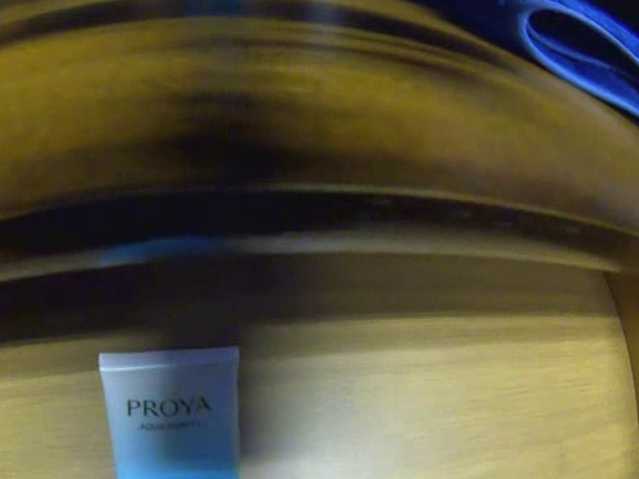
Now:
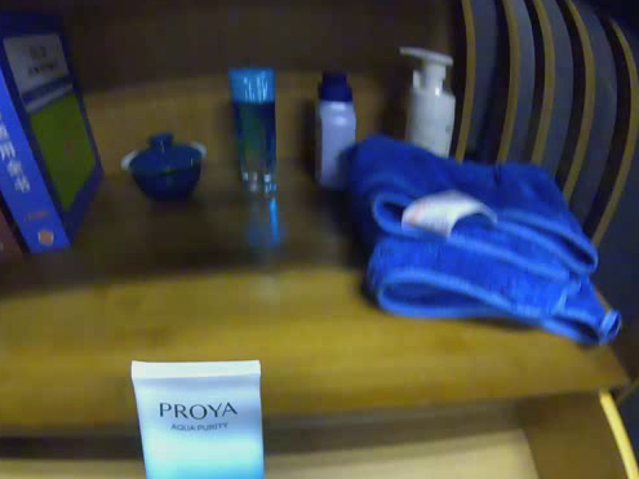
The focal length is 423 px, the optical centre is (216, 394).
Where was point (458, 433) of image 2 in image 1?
[547, 307]
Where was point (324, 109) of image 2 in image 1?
out of view
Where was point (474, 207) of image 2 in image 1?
out of view
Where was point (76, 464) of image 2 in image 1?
out of view
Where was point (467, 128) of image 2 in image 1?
out of view
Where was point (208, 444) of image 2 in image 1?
moved
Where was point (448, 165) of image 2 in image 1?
out of view
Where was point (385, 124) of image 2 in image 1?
out of view
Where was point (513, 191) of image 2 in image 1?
out of view
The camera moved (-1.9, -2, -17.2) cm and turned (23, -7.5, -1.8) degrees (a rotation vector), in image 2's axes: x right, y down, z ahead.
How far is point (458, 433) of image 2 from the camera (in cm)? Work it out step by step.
Same point in image 1: (547, 307)
Lens distortion: too large to triangulate
Depth ≈ 31.4 cm
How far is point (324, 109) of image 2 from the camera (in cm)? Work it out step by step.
Same point in image 1: out of view, so can't triangulate
Depth ≈ 26.6 cm
